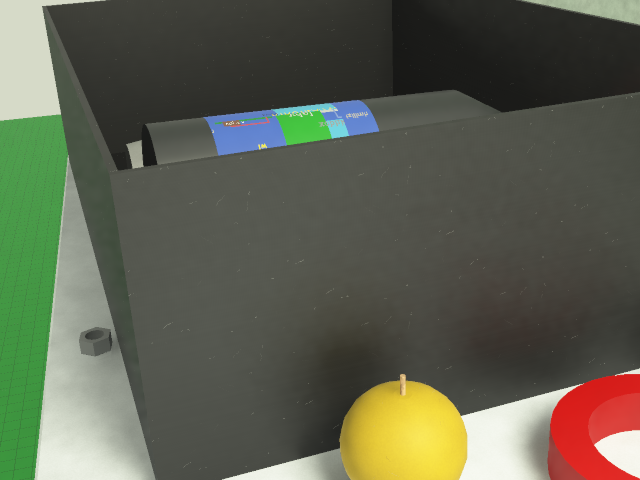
Question: Is it the point at [578, 449] or the nut at [95, 341] that's farther from the camera?
Answer: nut at [95, 341]

Question: What's the camera's distance to the point at [95, 375] in centimeters? Number only.
Answer: 52.7

Question: Give me the direct distance from the nut at [95, 341] to the point at [325, 85]. In centimeters, please. Number only.
Answer: 54.8

Question: In this picture, how far from the camera is the point at [579, 162] in centimeters? Number only.
Answer: 43.3

